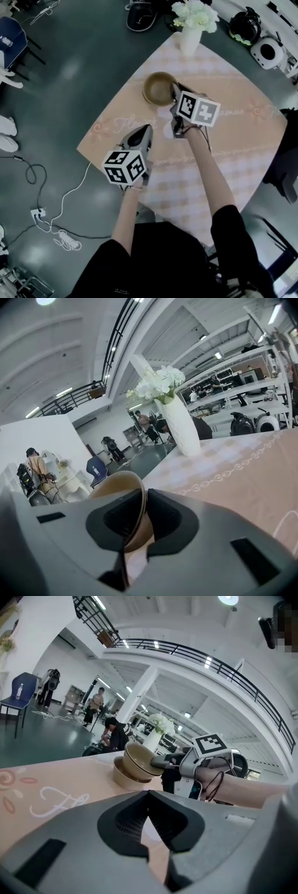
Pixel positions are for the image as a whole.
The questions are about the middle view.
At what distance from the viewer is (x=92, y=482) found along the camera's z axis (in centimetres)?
156.1

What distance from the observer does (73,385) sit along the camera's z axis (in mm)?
4136

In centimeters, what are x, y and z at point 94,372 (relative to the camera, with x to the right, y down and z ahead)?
(-328.3, -449.5, 376.9)

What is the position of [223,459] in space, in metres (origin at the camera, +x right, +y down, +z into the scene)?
(0.180, 0.032, 0.177)

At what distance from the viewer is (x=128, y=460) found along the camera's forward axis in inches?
125.73

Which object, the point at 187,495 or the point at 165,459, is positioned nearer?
the point at 187,495

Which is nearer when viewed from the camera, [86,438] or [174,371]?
[174,371]

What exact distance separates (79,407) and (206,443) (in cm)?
422.6

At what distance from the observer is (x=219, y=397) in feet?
3.426

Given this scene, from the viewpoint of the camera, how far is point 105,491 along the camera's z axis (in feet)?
0.429

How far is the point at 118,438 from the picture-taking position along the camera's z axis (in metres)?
4.640

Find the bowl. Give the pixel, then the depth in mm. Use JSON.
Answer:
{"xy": [114, 486], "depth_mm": 131}

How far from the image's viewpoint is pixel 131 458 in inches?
125.92

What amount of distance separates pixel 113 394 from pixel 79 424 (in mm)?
2137

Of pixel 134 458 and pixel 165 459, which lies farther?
pixel 134 458

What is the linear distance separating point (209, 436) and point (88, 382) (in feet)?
24.333

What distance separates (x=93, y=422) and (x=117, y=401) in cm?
161.7

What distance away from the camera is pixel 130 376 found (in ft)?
8.748
